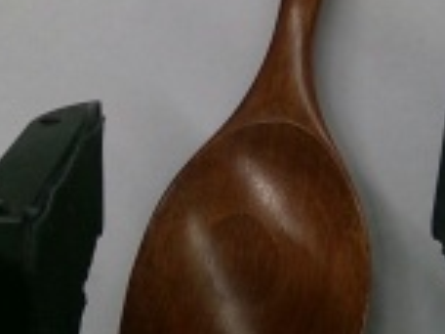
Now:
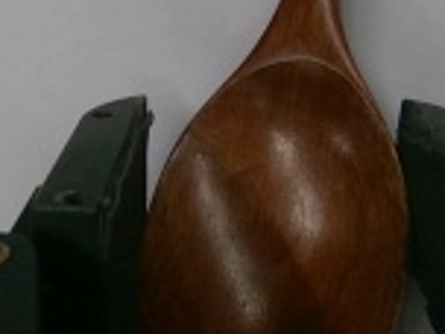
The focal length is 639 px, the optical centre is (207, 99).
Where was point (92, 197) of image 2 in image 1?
on the gripper
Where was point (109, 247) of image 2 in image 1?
on the gripper
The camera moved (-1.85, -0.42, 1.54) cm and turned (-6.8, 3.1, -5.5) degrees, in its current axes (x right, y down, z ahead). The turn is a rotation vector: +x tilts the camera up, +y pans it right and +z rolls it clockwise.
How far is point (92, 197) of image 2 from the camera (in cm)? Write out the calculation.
Same point in image 1: it moves with the camera, so can't triangulate
Estimated depth: about 6.8 cm
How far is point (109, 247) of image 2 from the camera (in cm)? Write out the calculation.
Same point in image 1: it moves with the camera, so can't triangulate
Estimated depth: about 6.8 cm
